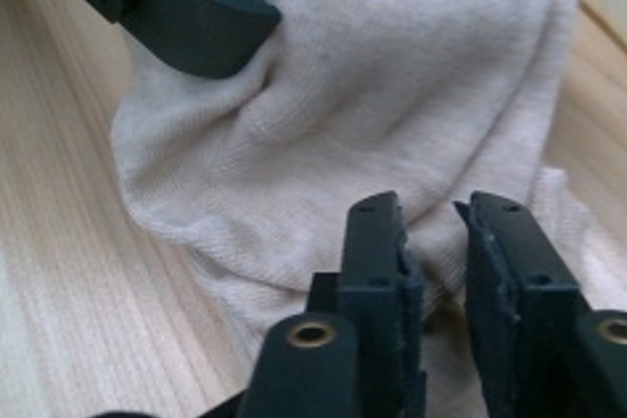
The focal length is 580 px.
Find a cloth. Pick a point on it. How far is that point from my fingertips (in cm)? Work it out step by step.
Where the fingertips would meet: pixel (430, 245), depth ≈ 11.2 cm
Cloth: pixel (392, 96), depth ≈ 9.2 cm
Ahead = object depth - fingertip depth = 9.2 - 11.2 = -2.0 cm
Right of the fingertips ≈ -0.8 cm
Down from the fingertips ≈ -2.5 cm
Distance = √(ahead² + right² + down²) = √((-2.0)² + (-0.8)² + (-2.5)²) = 3.3 cm
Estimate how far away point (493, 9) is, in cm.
8.8
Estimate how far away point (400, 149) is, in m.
0.10
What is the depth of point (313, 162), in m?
0.10
